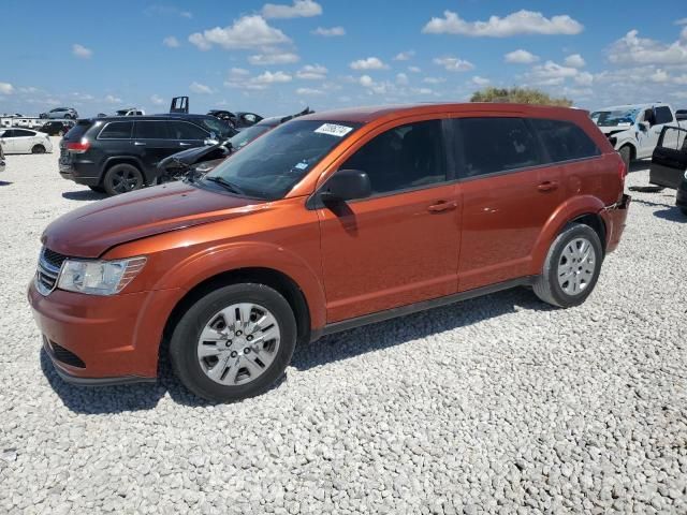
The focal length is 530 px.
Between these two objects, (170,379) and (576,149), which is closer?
(170,379)

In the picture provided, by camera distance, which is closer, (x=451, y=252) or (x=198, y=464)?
(x=198, y=464)

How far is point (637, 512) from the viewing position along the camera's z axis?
2.42 m

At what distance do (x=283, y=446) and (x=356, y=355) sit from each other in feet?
3.76

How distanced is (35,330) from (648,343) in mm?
4885

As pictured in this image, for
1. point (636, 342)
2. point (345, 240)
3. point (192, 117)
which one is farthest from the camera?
point (192, 117)

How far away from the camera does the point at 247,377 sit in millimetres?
3311

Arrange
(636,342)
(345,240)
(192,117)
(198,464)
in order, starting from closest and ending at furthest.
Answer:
(198,464) → (345,240) → (636,342) → (192,117)

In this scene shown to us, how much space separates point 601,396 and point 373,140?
2203 millimetres

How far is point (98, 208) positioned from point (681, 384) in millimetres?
4019

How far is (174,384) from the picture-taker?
356 centimetres

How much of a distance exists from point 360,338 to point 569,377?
1533mm

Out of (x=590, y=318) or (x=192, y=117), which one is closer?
(x=590, y=318)

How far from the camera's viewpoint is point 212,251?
3.00 m

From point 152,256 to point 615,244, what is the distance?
4115 mm

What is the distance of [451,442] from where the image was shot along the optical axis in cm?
292

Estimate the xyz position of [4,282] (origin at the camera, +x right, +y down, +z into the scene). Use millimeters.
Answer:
(-3622, 270, 5715)

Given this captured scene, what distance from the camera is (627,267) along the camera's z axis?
6.02m

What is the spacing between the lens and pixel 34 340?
4.23 metres

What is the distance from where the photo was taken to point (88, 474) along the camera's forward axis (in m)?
2.71

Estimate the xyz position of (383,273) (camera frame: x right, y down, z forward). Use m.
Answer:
(0.27, 0.11, 3.62)

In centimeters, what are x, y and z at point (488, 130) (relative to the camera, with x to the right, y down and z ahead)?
(113, -99, 415)

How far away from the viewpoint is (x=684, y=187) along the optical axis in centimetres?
848
